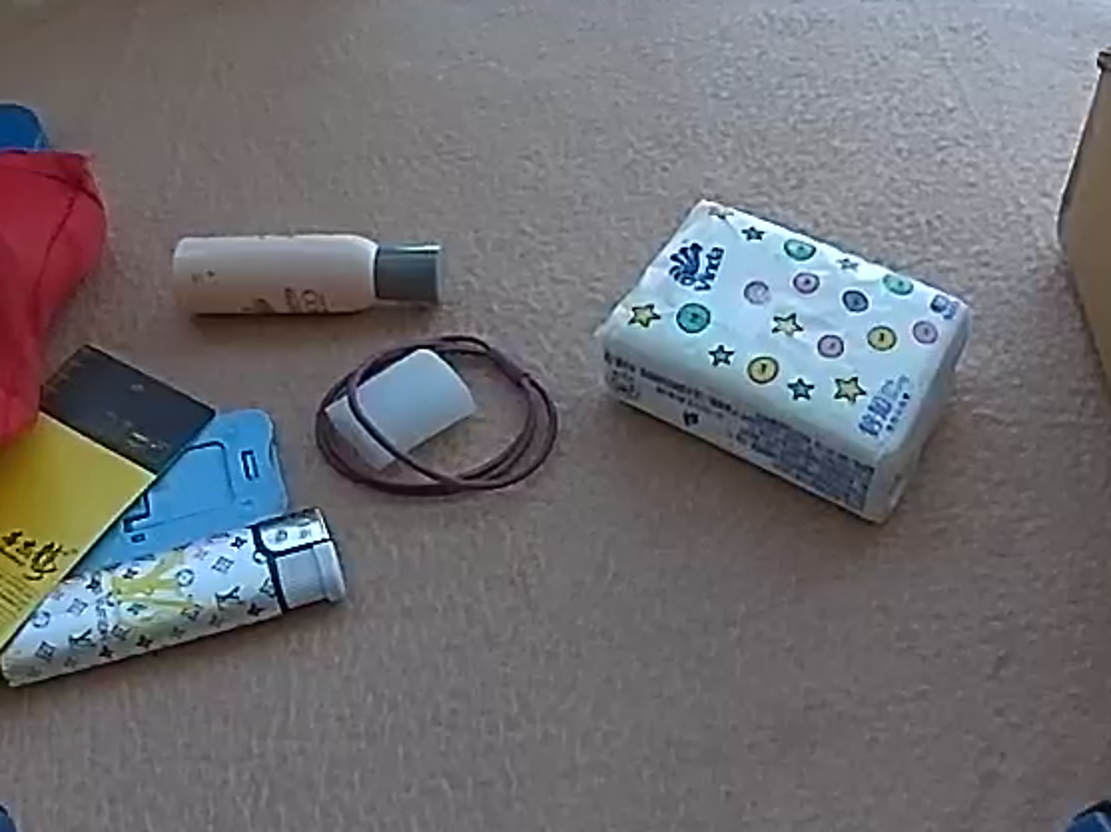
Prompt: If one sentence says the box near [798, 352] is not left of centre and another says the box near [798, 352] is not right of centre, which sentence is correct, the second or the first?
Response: the first

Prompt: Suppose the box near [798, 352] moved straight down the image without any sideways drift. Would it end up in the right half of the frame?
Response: yes

